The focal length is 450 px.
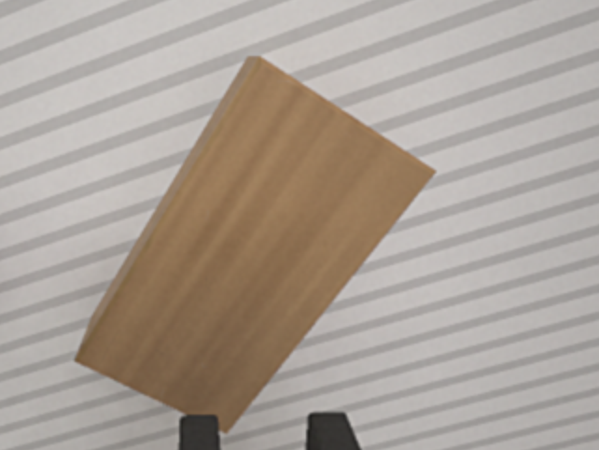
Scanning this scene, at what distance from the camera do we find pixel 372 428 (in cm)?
14.9

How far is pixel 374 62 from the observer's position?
109mm

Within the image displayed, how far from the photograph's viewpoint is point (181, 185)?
8.7 cm

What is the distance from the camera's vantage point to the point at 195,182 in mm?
86

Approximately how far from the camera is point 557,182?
13.1 centimetres

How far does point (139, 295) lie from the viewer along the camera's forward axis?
0.302 feet

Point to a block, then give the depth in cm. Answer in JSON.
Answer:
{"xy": [249, 245], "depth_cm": 9.4}

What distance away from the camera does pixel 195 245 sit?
9.1 cm
